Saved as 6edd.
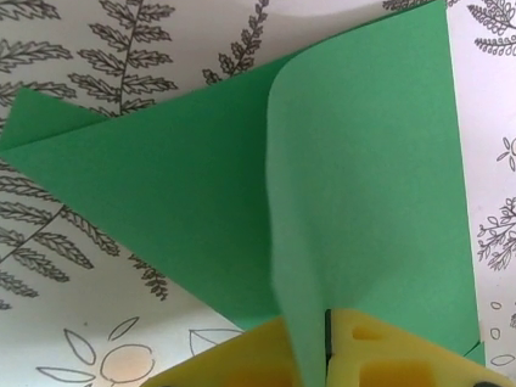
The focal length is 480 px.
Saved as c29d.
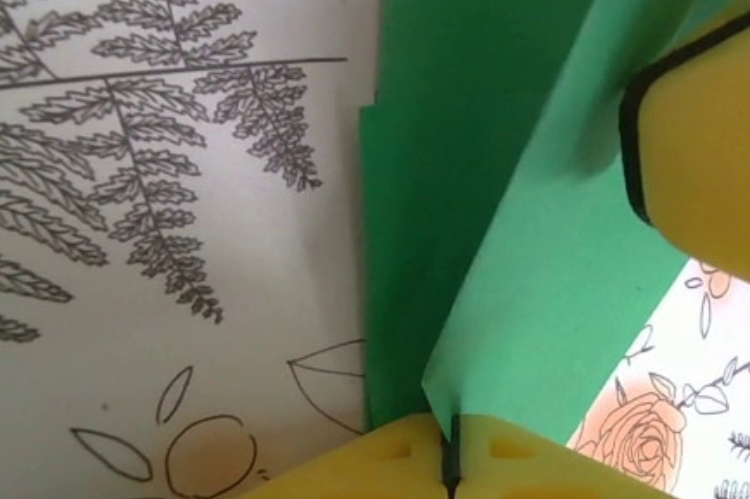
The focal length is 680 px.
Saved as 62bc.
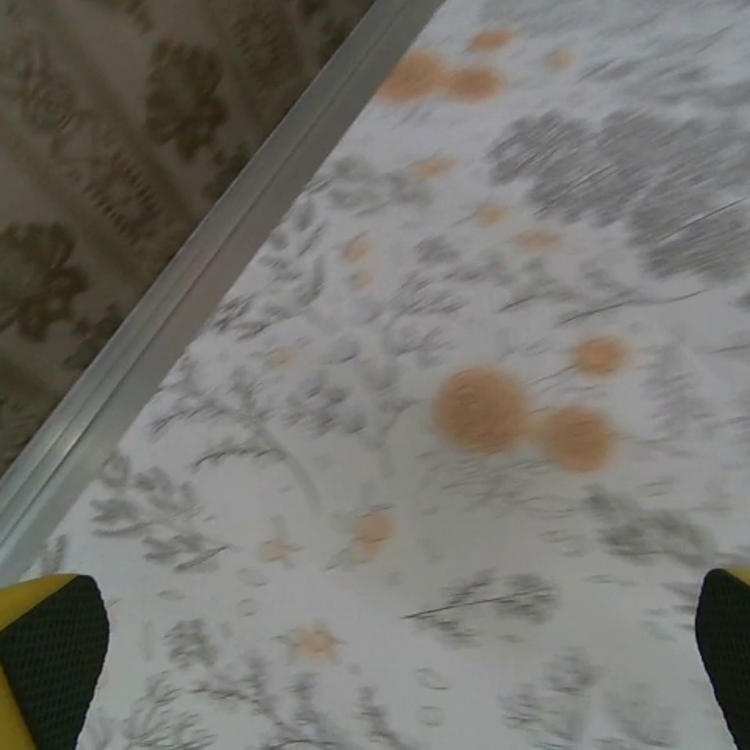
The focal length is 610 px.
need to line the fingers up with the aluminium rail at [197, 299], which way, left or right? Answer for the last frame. Left.
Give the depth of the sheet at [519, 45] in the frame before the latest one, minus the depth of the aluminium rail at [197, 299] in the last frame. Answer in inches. -9.5 inches.
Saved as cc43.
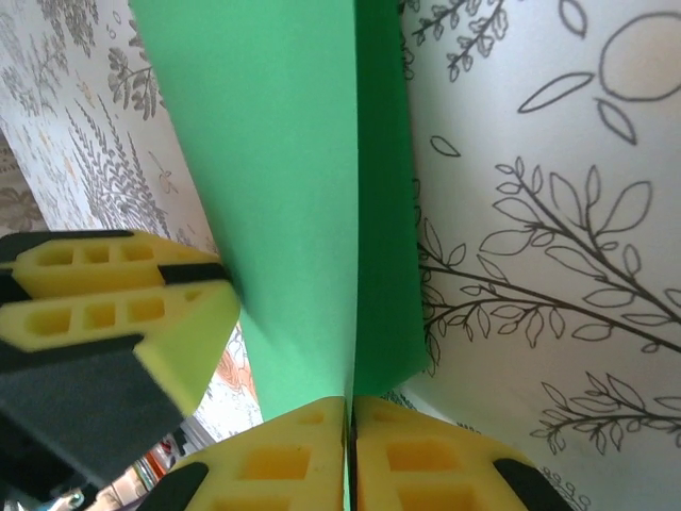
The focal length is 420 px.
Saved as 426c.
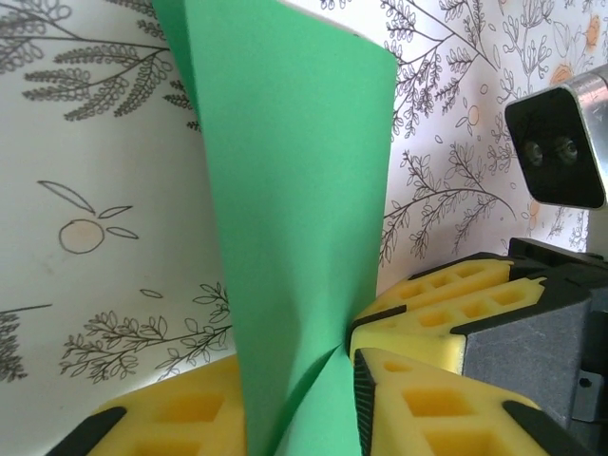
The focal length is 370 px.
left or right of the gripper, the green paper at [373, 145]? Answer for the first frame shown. Right.
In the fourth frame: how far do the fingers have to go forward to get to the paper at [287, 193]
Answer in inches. 0.7 inches.
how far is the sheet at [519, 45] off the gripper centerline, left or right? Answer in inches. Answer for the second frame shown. Right 0.4 inches.
